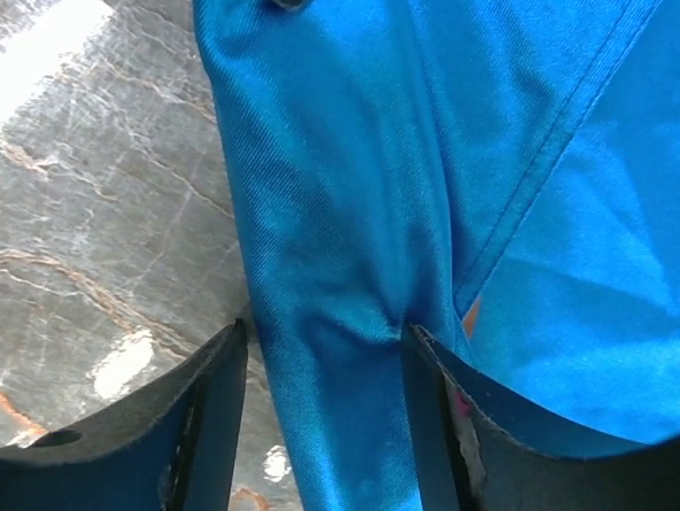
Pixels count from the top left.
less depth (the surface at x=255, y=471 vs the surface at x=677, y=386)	the surface at x=255, y=471
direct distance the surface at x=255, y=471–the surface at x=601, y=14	16.8 centimetres
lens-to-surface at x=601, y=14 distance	14.1 centimetres
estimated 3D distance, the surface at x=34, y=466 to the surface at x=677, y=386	21.5 centimetres
